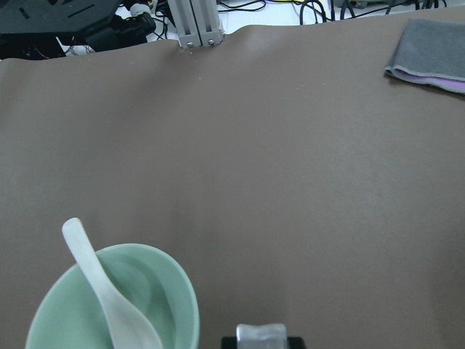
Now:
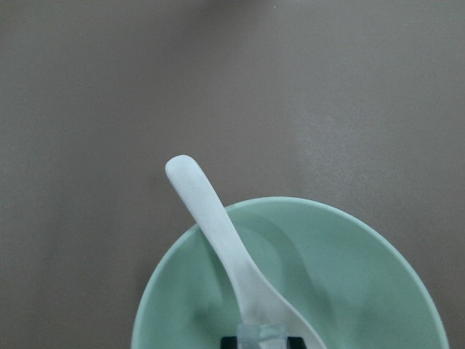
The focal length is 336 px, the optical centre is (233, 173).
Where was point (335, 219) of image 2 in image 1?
[161, 258]
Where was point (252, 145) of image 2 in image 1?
[156, 196]
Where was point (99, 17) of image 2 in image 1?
[73, 94]
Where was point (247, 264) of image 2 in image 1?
[107, 286]
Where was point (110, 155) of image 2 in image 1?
[62, 207]
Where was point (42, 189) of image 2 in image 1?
[16, 232]
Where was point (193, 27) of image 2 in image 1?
[136, 101]
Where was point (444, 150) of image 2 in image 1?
[291, 198]
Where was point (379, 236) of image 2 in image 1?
[180, 270]
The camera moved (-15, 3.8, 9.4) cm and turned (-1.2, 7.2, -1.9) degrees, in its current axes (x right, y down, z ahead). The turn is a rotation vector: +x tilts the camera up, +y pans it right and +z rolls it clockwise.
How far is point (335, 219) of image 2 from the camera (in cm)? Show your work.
In image 1: (161, 258)
Lens distortion: small
Without the rotation = (161, 258) rotated by (1.2, -7.2, 1.9) degrees = (113, 250)
Shift in x = 113 - 335 = -222 px
Pixels from centre = 113 - 233 = -120 px
Depth = (focal length * move right - pixels from centre * move ahead) / shift = (336 * (-15) - (-120) * 9.4) / (-222) = (-5040 - (-1128)) / (-222) = -3912 / (-222) = 17.6 cm
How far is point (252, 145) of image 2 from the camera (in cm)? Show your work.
In image 1: (156, 196)
Lens distortion: small
Without the rotation = (156, 196) rotated by (1.2, -7.2, 1.9) degrees = (109, 186)
Shift in x = 109 - 252 = -143 px
Pixels from centre = 109 - 233 = -124 px
Depth = (focal length * move right - pixels from centre * move ahead) / shift = (336 * (-15) - (-124) * 9.4) / (-143) = (-5040 - (-1165.6)) / (-143) = -3874.4 / (-143) = 27.1 cm
